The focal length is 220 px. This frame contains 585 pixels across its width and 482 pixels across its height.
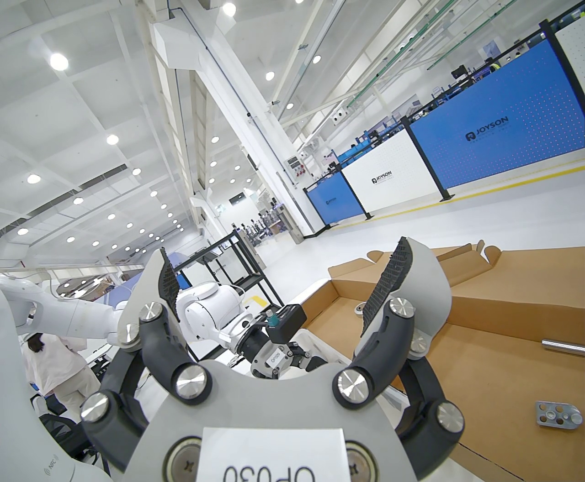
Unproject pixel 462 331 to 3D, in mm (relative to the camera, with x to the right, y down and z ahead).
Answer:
(308, 176, 357)

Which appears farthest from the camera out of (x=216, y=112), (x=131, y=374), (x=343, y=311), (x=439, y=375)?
(x=216, y=112)

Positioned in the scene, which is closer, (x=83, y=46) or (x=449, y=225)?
(x=449, y=225)

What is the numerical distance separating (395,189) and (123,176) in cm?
545.9

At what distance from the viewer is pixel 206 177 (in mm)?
5729

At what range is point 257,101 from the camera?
3.393m

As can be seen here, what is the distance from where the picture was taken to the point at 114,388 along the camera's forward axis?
6.4 centimetres

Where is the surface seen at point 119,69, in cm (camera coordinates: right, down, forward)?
(-251.9, -246.0, 321.8)

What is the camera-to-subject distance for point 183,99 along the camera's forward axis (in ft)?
13.381

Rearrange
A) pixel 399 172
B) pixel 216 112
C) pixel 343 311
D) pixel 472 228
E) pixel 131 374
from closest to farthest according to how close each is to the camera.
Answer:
1. pixel 131 374
2. pixel 343 311
3. pixel 472 228
4. pixel 399 172
5. pixel 216 112

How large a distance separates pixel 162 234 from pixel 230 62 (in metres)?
5.020

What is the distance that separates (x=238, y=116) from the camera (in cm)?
342.0

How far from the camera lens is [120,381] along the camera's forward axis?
0.066 metres

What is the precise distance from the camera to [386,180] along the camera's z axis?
319.0 centimetres

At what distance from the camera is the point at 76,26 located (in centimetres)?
242.5

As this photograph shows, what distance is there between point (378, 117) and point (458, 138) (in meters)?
3.525

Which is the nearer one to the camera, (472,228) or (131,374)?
(131,374)

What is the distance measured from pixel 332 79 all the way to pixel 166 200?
556.4 cm

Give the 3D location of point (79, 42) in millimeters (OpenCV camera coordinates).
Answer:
(-2662, -2441, 2590)

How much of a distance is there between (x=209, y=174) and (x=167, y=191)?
1420 mm

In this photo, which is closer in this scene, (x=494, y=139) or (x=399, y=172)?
(x=494, y=139)

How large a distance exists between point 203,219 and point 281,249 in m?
2.364

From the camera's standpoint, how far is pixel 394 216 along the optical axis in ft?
10.264
